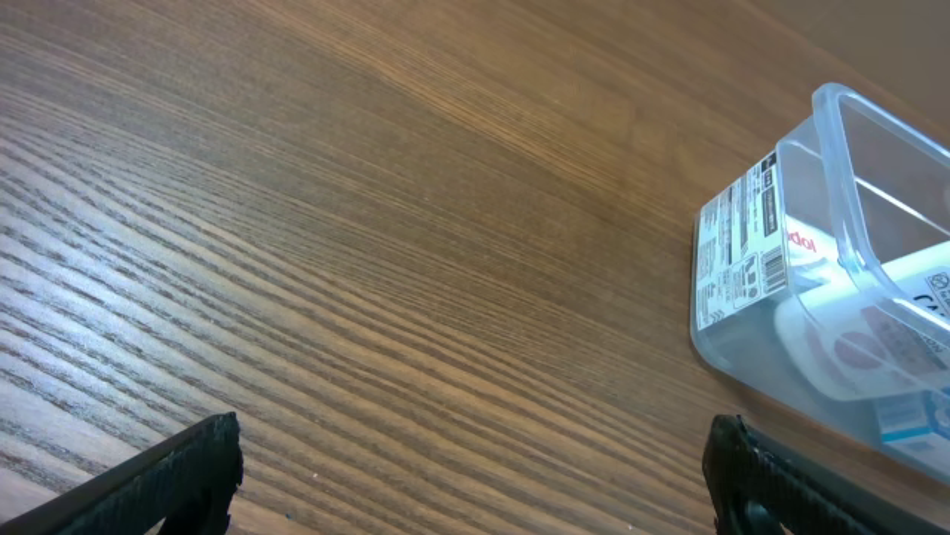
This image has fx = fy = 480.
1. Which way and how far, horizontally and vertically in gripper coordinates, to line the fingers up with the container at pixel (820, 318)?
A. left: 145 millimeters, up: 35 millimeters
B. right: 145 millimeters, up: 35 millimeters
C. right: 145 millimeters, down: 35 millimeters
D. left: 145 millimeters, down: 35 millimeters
C
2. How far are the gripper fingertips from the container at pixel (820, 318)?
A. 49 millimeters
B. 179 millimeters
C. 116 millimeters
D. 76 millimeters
B
